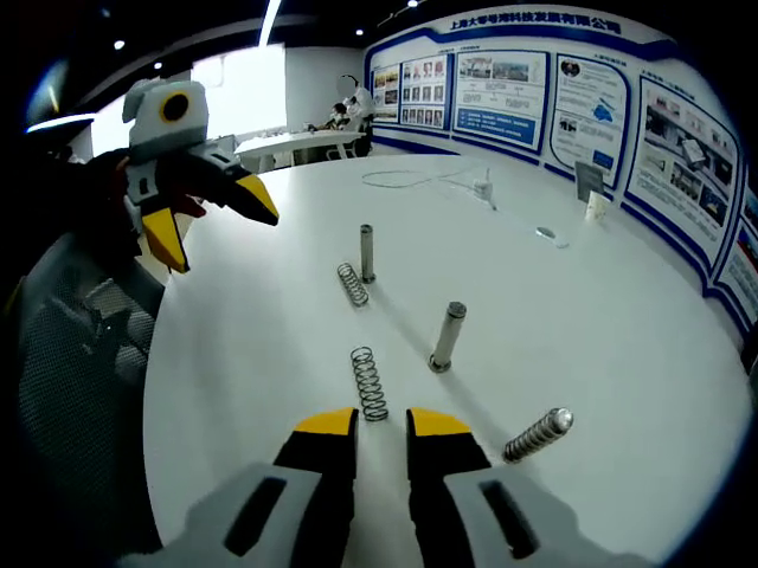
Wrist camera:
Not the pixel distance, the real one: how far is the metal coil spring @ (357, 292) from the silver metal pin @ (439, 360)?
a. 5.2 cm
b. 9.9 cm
b
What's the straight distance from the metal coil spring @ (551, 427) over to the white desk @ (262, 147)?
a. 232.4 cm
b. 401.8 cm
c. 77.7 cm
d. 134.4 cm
a
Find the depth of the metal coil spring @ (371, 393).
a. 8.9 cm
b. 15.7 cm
b
